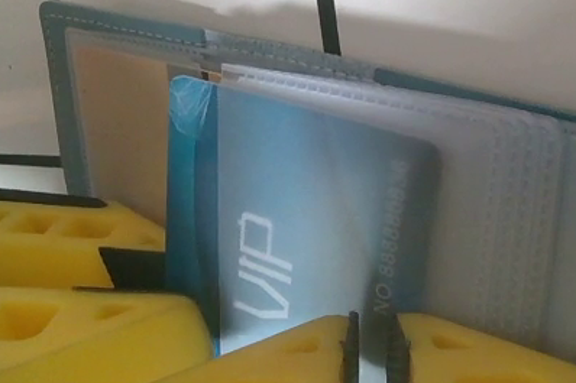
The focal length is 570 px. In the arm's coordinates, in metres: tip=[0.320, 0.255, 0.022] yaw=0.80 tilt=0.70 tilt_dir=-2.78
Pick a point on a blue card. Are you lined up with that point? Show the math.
Blue card: pixel (308, 229)
Going straight down, the gripper lands at: (378, 343)
Offset right in the image ~ -0.012 m
Offset up in the image ~ 0.018 m
Image right, in the arm's axes = (cos(yaw), sin(yaw)) = (cos(0.80), sin(0.80)) = (0.697, 0.717)
Image up, in the arm's axes = (-sin(yaw), cos(yaw)) = (-0.717, 0.697)
Move = offset right * image right + offset up * image up = -0.012 * (0.697, 0.717) + 0.018 * (-0.717, 0.697) = (-0.021, 0.004) m
New position = tip + move = (0.320, 0.255) + (-0.021, 0.004) = (0.299, 0.259) m
Distance to move = sqrt((-0.021)**2 + 0.004**2) = 0.021 m
Lined up (within 0.02 m)? 0.021 >= 0.02, so no
